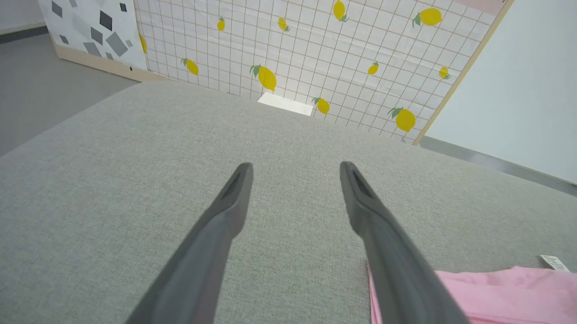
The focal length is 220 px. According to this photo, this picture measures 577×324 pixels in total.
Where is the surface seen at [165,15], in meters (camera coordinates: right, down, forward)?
(-0.435, -0.495, 0.776)

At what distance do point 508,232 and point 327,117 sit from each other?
661 millimetres

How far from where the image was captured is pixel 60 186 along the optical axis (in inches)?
8.55

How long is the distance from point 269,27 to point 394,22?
1.261ft

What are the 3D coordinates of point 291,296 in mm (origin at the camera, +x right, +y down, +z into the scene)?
(3, 118, 183)

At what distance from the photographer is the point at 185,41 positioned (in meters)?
0.82

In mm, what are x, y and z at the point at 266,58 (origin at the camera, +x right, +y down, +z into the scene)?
(-76, -344, 796)

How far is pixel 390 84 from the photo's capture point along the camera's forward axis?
0.76m

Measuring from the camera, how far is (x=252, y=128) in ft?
1.13

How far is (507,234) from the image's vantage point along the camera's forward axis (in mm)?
283

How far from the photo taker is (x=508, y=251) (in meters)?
0.26

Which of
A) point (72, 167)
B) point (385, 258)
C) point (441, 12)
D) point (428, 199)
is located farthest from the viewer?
point (441, 12)

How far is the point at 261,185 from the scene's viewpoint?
10.18 inches

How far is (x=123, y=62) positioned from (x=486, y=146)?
1.63 metres

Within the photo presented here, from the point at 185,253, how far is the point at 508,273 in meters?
0.33

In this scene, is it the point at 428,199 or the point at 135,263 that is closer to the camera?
the point at 135,263

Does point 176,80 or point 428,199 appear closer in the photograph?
point 428,199

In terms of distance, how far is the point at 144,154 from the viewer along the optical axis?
10.41 inches

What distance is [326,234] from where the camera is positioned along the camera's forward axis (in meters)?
0.23

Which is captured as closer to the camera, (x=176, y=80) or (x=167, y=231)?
(x=167, y=231)

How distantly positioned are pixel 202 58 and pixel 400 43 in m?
0.69

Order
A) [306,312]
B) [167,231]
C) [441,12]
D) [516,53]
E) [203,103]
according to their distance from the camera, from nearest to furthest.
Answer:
[306,312] → [167,231] → [203,103] → [441,12] → [516,53]

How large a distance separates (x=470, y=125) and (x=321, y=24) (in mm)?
777
